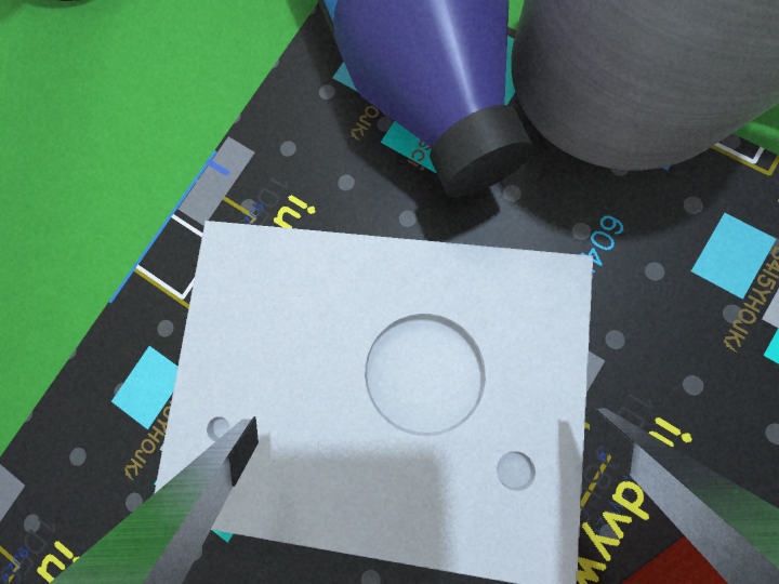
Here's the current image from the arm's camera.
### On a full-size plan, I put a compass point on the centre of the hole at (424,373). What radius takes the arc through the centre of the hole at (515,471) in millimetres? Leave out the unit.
42

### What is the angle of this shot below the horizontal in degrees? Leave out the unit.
81

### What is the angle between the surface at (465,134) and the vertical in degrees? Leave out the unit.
67

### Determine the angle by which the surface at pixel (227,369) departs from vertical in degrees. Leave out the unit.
90

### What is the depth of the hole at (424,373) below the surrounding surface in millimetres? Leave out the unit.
6

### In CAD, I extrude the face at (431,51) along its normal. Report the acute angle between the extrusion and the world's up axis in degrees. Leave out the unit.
32

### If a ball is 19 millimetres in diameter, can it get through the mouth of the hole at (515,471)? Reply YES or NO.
NO

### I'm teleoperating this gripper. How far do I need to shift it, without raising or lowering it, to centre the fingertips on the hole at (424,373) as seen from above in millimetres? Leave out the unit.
12

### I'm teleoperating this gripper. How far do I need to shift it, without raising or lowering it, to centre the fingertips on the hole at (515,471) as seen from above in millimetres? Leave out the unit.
34

